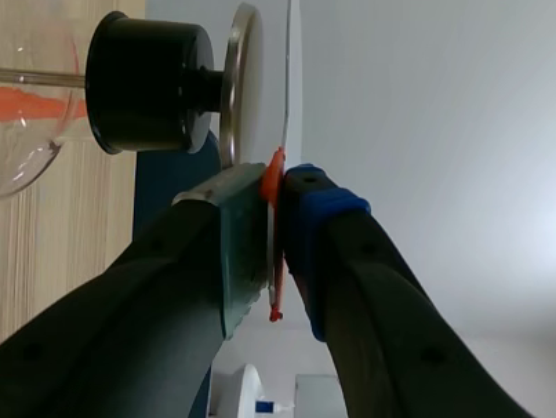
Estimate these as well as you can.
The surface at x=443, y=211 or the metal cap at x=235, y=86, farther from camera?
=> surface at x=443, y=211
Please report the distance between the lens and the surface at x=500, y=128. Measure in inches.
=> 55.0
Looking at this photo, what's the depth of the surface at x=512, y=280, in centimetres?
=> 212.5
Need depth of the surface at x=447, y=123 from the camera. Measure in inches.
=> 55.1
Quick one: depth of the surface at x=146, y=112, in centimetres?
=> 13.9
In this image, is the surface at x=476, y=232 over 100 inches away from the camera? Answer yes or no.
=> No.
